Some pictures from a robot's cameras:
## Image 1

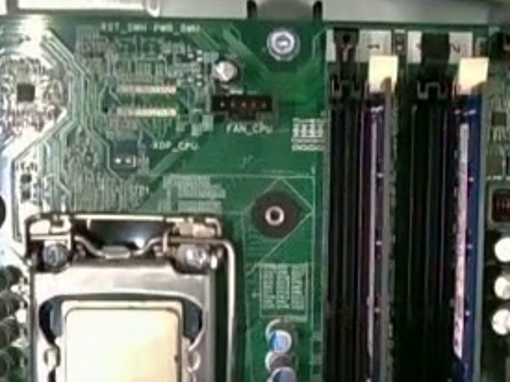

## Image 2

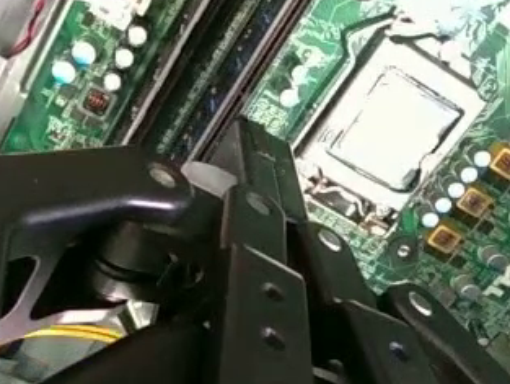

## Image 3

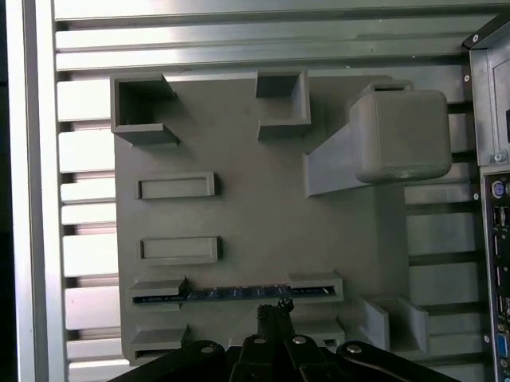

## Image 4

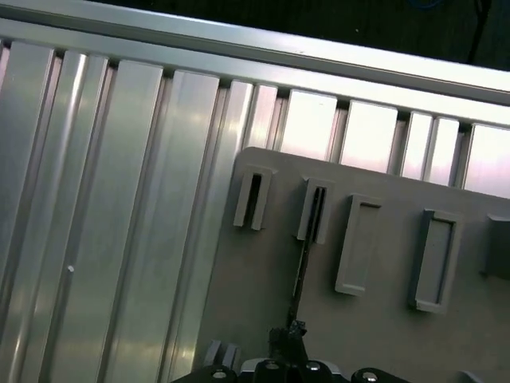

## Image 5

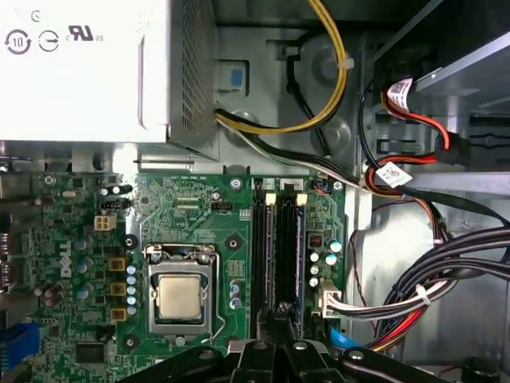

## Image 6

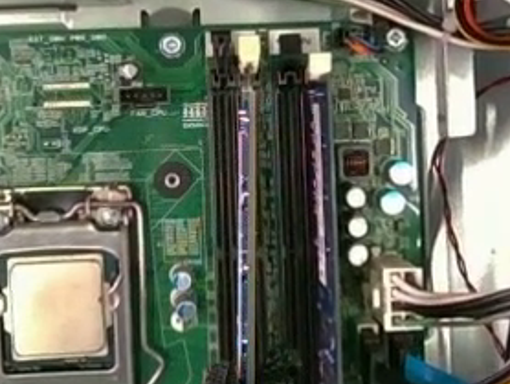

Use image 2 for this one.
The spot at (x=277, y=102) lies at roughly 23.3 cm from the camera.
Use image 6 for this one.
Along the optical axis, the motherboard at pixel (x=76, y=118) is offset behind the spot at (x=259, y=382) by 8.4 cm.
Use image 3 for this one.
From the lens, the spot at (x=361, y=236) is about 23.7 cm away.
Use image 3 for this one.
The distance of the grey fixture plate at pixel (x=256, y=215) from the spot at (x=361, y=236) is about 8.1 cm.
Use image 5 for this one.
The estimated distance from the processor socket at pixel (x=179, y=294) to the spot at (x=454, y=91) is 21.3 cm.
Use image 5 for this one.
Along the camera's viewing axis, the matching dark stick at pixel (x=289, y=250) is 22.7 cm out.
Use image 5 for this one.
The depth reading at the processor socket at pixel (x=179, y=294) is 23.0 cm.
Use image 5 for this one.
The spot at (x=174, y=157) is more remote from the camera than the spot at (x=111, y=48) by 14.6 cm.
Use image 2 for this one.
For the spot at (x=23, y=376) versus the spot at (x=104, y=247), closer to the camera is the spot at (x=104, y=247).
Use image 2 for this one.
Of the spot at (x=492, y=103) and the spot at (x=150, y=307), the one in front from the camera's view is the spot at (x=150, y=307).
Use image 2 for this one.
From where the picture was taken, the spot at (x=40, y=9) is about 21.2 cm away.
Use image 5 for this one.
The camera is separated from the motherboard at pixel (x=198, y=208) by 23.4 cm.
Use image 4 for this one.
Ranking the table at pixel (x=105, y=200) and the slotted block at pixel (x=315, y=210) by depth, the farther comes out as the table.
